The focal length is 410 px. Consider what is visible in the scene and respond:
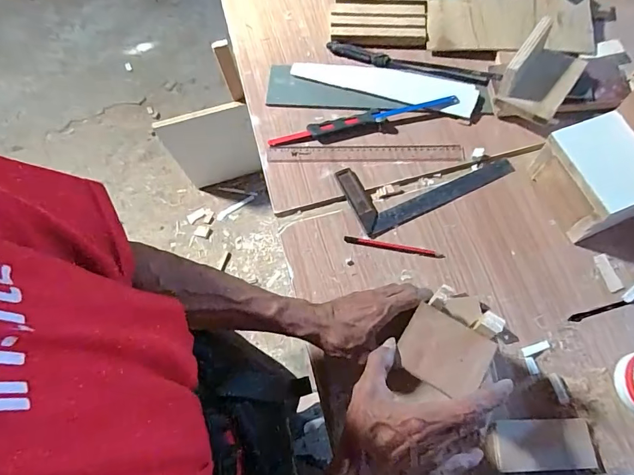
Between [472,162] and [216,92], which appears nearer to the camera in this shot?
[472,162]

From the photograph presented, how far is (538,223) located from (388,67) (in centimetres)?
35.4

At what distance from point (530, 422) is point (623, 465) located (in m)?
0.12

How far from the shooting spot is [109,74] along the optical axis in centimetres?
180.3

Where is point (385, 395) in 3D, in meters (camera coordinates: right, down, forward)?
(0.063, 0.144, 0.368)

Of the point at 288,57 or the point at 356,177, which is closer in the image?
the point at 356,177

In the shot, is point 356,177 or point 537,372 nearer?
point 537,372

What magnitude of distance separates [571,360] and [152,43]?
76.63 inches

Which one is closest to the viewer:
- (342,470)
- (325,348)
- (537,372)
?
(342,470)

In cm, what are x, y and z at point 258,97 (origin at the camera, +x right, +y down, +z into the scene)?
(-9.6, -23.4, 68.6)

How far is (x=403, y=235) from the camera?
577mm

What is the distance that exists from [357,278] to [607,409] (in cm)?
34.0

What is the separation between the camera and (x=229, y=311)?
0.41m

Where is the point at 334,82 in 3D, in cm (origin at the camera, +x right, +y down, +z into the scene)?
(3.1, -26.2, 68.5)

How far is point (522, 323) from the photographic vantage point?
521 mm

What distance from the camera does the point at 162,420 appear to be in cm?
26.4

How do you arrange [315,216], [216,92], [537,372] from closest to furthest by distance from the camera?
[537,372] < [315,216] < [216,92]

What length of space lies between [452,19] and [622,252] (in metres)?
0.47

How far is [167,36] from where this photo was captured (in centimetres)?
178.7

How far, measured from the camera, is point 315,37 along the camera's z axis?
28.61 inches

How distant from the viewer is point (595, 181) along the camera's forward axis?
0.49 metres

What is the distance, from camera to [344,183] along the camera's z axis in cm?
61.2

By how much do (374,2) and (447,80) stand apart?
0.692 ft
